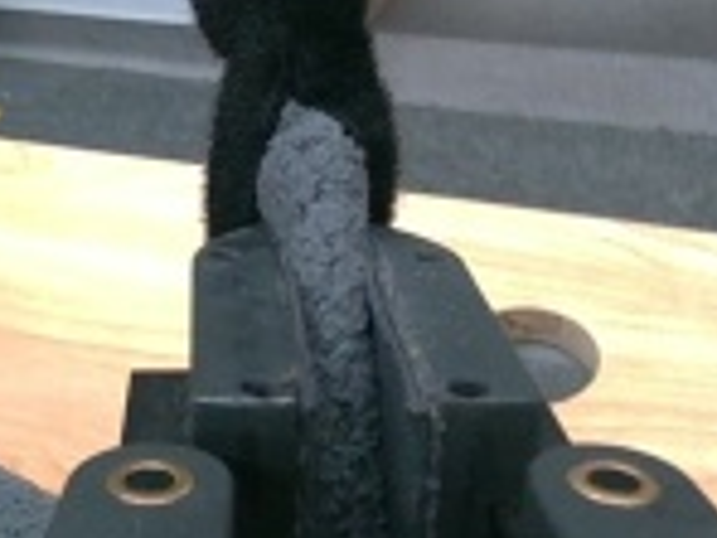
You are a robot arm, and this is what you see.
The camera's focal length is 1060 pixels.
Prompt: please estimate depth for pixel x=661, y=370
(A) 38.8 centimeters
(B) 22.5 centimeters
Response: (A)

Prompt: Tell me the distance from the viewpoint to pixel x=94, y=307.
(A) 89.1 centimeters
(B) 43.2 centimeters
Response: (B)

Prompt: Estimate how far from the lens pixel x=41, y=312 is.
(A) 43.1 centimeters
(B) 69.9 centimeters
Response: (A)

